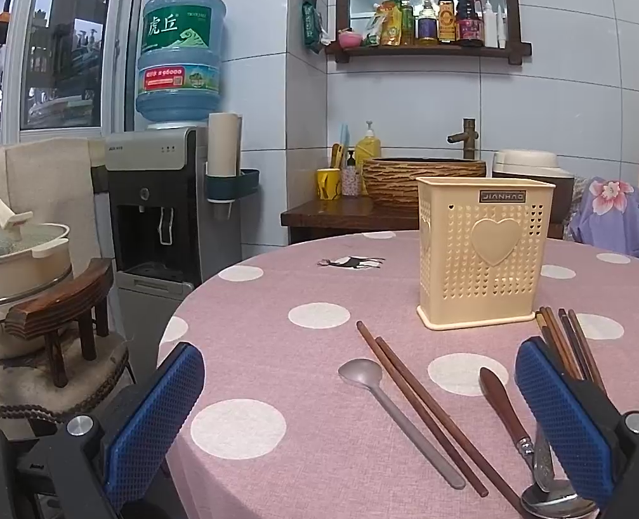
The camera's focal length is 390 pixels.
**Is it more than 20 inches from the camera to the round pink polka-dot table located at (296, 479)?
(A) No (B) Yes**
A

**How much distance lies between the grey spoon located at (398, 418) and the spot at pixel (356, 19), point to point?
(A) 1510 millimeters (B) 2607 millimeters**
A

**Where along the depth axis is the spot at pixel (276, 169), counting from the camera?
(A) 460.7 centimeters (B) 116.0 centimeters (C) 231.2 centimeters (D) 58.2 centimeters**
B

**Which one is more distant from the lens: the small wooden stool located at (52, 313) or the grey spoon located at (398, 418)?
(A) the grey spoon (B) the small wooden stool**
B

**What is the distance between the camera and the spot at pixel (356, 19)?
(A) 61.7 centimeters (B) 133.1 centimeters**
B

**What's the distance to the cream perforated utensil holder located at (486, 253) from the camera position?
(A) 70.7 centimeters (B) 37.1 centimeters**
B

